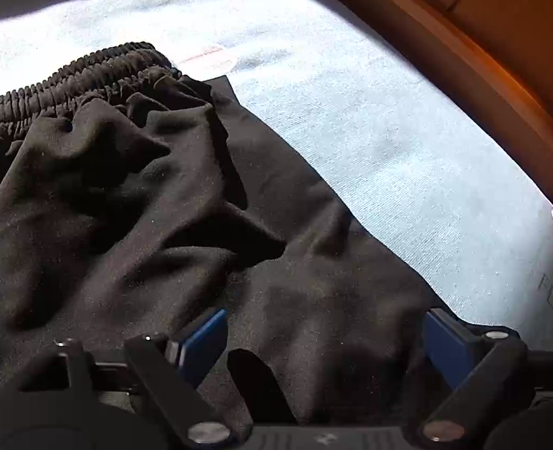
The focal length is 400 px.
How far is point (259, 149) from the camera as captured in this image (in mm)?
241

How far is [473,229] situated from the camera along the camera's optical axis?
310mm

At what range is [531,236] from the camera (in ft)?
1.102

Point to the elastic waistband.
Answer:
(83,83)

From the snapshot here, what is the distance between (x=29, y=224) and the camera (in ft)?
0.548

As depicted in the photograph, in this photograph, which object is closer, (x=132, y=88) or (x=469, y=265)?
(x=132, y=88)

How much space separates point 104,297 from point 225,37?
27.8 cm

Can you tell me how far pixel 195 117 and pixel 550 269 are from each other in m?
0.340

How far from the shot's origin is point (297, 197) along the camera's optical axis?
0.749 ft

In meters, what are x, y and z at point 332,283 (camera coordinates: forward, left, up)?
(0.202, -0.028, -0.030)

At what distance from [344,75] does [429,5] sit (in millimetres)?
175

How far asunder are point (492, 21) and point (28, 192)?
0.465 meters

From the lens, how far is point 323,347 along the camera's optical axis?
0.586ft

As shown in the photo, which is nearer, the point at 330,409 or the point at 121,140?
the point at 330,409

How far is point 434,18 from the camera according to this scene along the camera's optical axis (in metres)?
0.394

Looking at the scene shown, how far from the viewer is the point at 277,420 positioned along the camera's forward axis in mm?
154

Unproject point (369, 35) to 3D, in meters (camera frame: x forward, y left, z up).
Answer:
(0.444, -0.110, 0.233)

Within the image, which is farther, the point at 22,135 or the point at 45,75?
the point at 45,75
